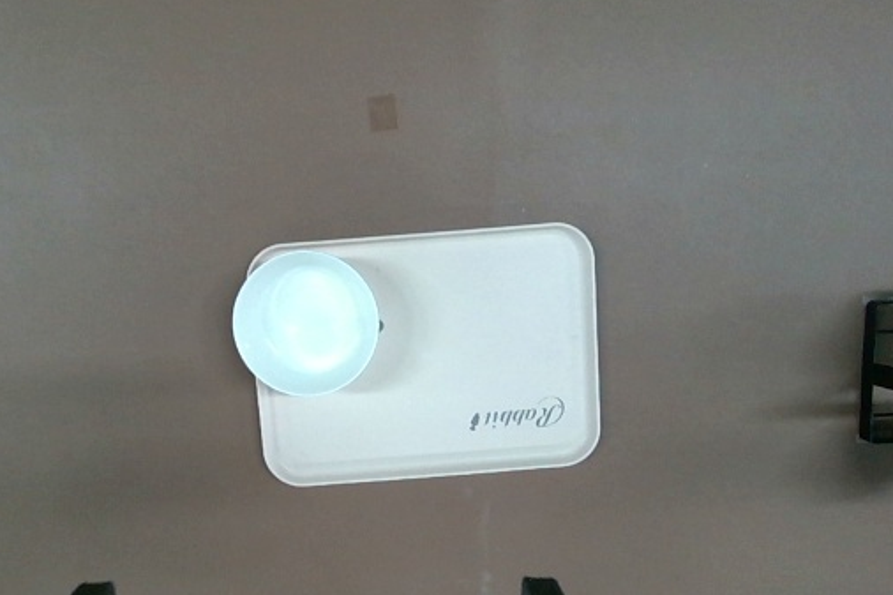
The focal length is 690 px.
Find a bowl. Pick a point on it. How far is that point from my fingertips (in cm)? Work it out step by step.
Where the fingertips would meet: at (322, 593), depth ~ 16.4 cm
Bowl: at (307, 316), depth ~ 59.1 cm
Forward = object depth - fingertip depth = 59.1 - 16.4 = 42.7 cm
Right of the fingertips ~ -3.9 cm
Down from the fingertips ~ -7.7 cm
Straight-line distance = sqrt(forward**2 + right**2 + down**2) = sqrt(42.7**2 + (-3.9)**2 + (-7.7)**2) = 43.6 cm
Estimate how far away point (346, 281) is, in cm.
56.9
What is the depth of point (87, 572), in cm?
63.8
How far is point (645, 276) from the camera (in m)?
0.61
